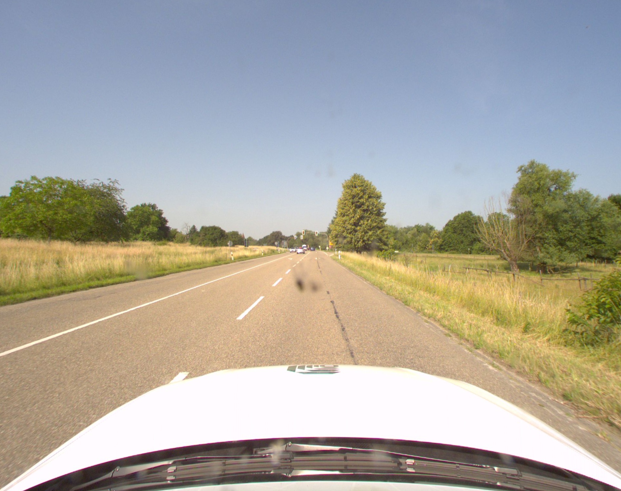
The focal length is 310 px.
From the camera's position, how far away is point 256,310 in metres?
7.52

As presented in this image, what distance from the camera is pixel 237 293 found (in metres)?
10.4

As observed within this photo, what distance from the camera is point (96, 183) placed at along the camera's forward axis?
5078 cm

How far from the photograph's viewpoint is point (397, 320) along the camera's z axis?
6.55m

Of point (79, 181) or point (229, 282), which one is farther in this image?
point (79, 181)

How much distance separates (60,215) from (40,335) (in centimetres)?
3213

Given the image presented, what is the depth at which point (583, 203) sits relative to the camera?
45.4m

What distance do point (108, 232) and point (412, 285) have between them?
52.8m

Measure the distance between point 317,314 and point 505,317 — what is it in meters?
4.43

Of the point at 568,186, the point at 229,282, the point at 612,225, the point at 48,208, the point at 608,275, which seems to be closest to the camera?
the point at 608,275

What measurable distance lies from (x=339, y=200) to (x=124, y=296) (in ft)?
152

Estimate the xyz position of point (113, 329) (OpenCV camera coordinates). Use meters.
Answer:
(-3.69, 1.55, 5.88)

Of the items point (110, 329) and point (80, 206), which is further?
point (80, 206)

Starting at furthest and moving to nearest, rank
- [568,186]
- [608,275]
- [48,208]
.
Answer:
[568,186] > [48,208] > [608,275]

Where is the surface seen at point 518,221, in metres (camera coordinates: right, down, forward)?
(31.60, -3.62, 48.11)

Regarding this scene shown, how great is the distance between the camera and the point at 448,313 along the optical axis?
23.2 feet

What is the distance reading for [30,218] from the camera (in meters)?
29.8

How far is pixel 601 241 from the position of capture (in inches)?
2664

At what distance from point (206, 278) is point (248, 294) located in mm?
6625

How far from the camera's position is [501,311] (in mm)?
7590

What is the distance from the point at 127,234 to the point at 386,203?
149ft

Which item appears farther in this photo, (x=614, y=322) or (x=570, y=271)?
(x=570, y=271)

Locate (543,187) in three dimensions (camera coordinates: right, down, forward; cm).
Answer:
(3480, -847, 4724)
